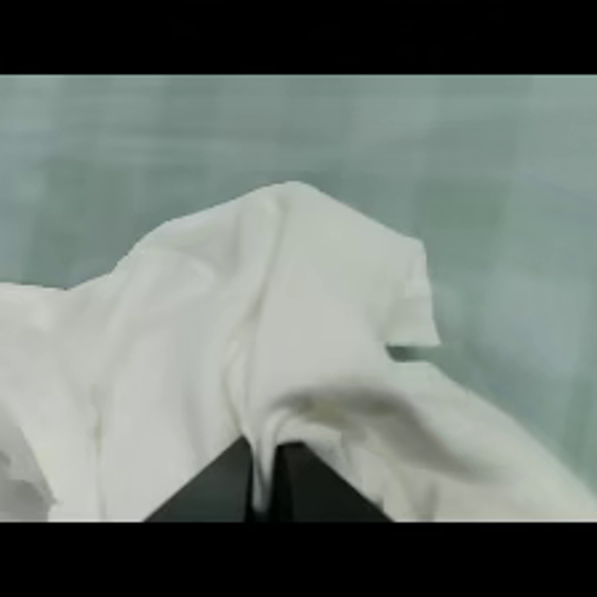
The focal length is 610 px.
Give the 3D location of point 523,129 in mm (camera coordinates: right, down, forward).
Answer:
(118, -91, 274)

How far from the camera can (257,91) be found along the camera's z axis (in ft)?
1.087

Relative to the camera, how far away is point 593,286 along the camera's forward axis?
0.253 metres

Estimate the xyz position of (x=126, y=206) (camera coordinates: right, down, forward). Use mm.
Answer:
(-78, -74, 360)

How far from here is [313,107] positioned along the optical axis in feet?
1.047

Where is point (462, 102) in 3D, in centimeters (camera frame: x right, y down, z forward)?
(9.5, -10.8, 28.7)

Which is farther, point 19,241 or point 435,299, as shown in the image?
point 19,241

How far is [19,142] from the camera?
0.405m

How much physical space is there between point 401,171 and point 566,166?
0.232ft

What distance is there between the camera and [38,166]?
39.5 centimetres

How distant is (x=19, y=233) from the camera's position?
1.287ft

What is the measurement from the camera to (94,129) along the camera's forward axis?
37.9 centimetres

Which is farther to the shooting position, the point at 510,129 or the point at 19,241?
the point at 19,241

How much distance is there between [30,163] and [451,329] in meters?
0.287

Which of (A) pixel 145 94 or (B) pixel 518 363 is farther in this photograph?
(A) pixel 145 94

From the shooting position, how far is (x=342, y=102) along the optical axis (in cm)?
31.3

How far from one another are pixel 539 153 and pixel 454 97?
4.9 cm

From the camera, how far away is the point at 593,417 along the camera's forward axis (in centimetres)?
24.7

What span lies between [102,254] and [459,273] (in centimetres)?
20.2

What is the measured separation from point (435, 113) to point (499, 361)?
4.79 inches

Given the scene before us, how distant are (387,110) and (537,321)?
125 millimetres
